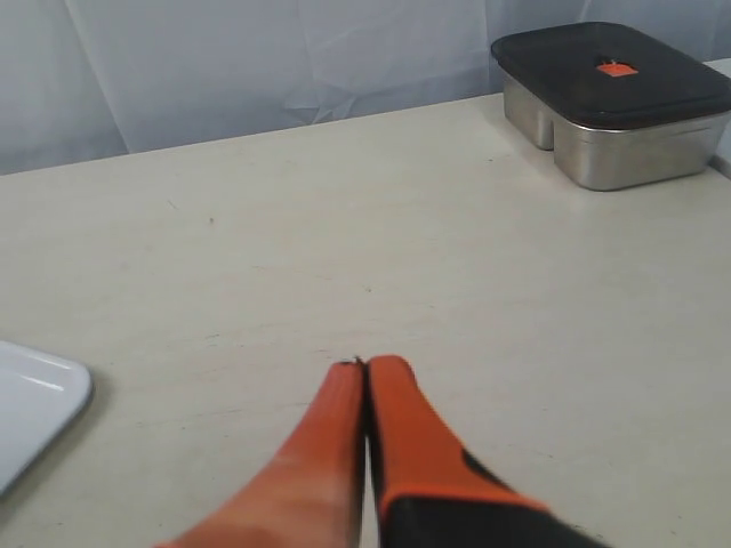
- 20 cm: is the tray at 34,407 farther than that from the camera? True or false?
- True.
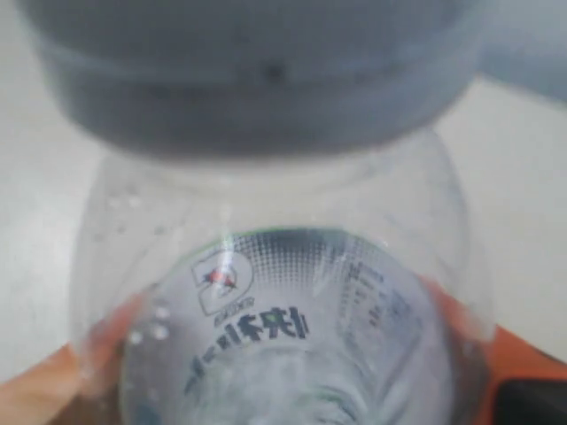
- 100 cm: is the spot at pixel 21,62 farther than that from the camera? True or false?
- False.
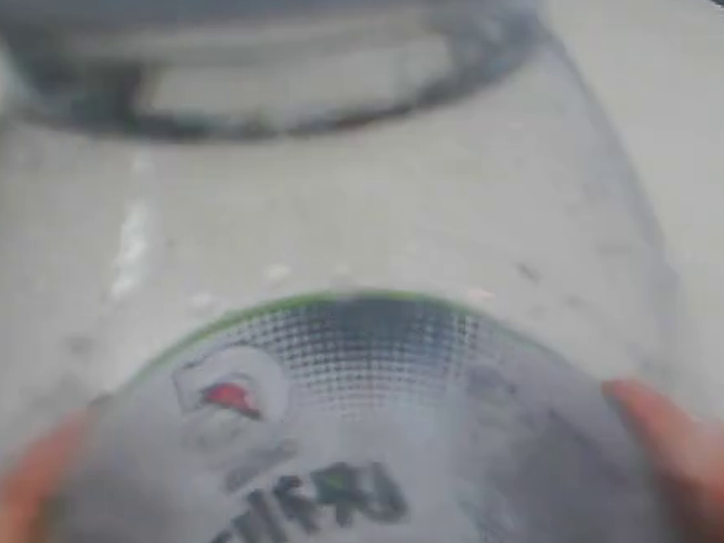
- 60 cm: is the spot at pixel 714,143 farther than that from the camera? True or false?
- False.
